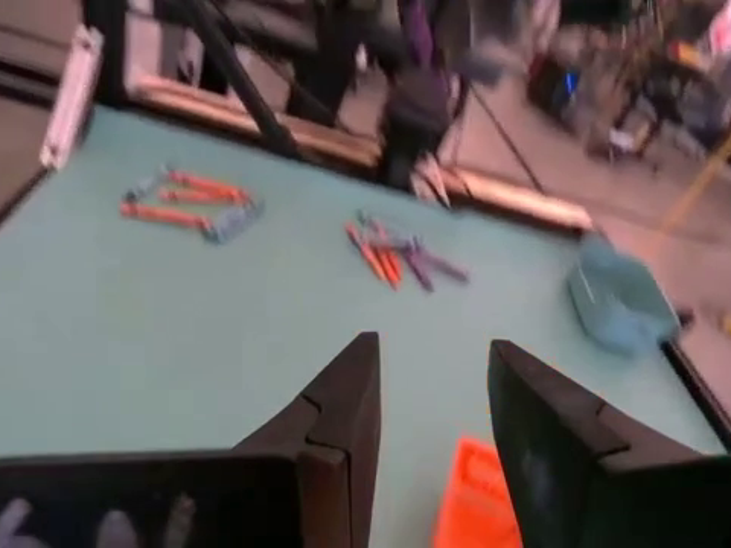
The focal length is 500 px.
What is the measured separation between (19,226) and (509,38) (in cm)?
41.8

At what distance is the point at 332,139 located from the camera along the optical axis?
0.715 m

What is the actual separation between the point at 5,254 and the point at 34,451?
183 millimetres

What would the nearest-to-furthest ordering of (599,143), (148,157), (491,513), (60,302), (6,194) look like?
(491,513), (60,302), (6,194), (148,157), (599,143)

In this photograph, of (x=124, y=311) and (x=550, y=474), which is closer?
(x=550, y=474)

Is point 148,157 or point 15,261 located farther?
point 148,157

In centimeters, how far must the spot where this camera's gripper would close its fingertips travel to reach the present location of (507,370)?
2.1

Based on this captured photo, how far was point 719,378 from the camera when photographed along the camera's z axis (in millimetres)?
2022

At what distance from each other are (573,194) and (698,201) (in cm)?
179.2

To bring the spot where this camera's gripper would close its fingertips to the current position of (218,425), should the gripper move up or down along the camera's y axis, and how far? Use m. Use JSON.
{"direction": "down", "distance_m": 0.087}

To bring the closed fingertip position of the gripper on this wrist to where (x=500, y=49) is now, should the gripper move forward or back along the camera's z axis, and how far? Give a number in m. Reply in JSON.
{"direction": "forward", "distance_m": 0.187}

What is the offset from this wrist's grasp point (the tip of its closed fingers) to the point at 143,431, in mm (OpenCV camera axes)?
(-162, 84, 223)

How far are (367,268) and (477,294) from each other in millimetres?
138

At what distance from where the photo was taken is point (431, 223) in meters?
0.680

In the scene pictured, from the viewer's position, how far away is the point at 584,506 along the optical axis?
62mm

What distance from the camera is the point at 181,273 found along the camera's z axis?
1.499 ft

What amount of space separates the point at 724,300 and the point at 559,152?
62.17 inches

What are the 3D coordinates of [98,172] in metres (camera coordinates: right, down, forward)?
(-0.275, -0.105, 0.526)

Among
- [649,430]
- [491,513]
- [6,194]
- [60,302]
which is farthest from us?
[6,194]

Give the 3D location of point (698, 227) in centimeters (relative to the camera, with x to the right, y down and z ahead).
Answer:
(251.5, -35.2, 357.4)

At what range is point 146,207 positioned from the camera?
50.3 centimetres

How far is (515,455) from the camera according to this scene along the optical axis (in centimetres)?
8.8

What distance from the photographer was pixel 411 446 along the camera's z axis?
1.272 ft

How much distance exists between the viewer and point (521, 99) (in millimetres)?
4653

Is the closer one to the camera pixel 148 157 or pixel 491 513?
pixel 491 513

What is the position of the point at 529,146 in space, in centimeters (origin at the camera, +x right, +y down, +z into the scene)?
(119.6, -92.8, 354.6)

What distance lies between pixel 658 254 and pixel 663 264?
9.8cm
